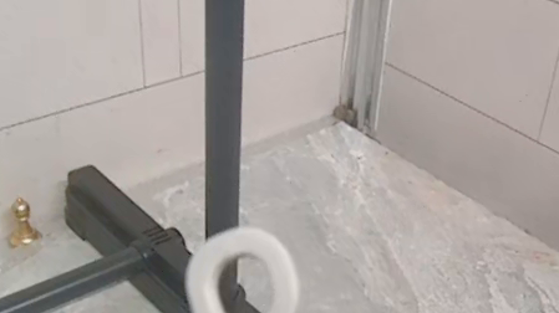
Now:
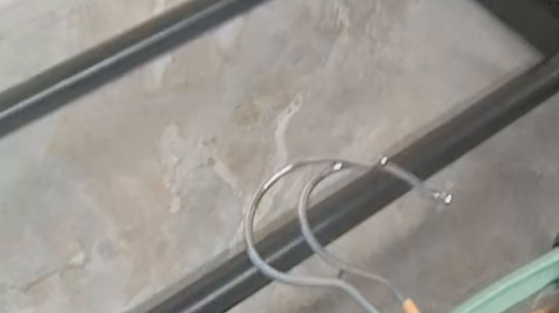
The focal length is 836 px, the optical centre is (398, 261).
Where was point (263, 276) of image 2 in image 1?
out of view
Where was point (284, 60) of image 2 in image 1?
out of view
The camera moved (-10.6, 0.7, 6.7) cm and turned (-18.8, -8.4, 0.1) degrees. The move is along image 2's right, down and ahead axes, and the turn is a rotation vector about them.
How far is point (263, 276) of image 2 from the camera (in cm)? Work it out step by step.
In image 1: out of view, so can't triangulate
Depth by eye ≈ 37.1 cm
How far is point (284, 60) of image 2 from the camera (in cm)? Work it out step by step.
In image 1: out of view, so can't triangulate
Depth by eye ≈ 47.9 cm
